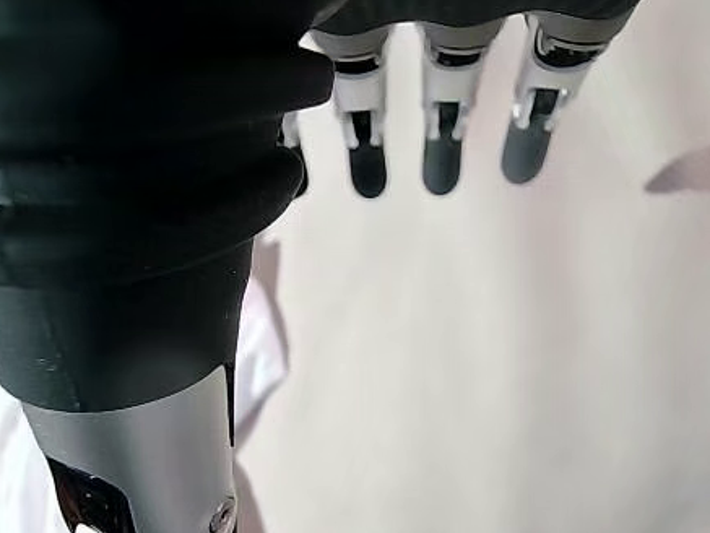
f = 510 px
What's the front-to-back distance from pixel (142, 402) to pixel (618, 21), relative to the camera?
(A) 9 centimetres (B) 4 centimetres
B
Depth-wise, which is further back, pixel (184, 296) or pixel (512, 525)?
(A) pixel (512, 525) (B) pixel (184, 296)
A
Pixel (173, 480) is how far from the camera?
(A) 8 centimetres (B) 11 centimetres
A
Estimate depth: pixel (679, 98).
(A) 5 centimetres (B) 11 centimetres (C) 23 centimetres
C
